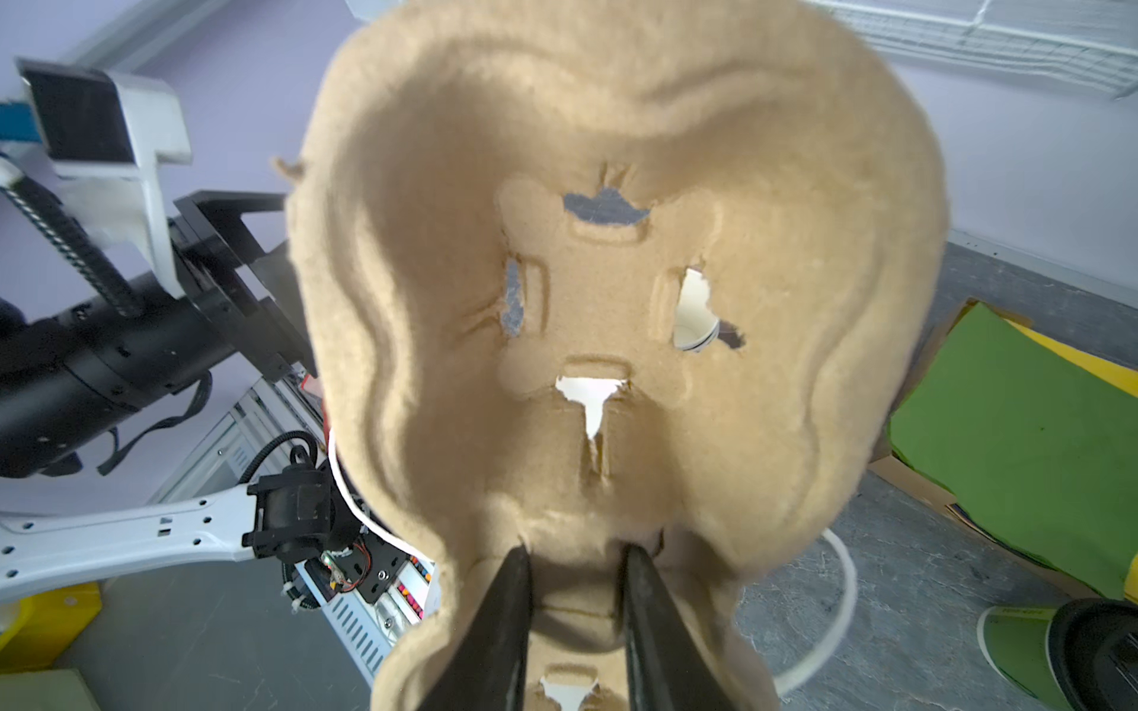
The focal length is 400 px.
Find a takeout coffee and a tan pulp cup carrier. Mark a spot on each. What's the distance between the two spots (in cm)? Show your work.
Takeout coffee: pixel (1015, 647), depth ~ 32.4 cm
Tan pulp cup carrier: pixel (614, 247), depth ~ 8.5 cm
Difference across the image ~ 43.0 cm
Depth difference = 32.4 - 8.5 = 23.9 cm
Distance = sqrt(difference across the image**2 + depth difference**2) = sqrt(43.0**2 + 23.9**2) = 49.2 cm
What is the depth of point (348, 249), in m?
0.06
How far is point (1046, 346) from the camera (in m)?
0.42
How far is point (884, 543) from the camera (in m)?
0.41
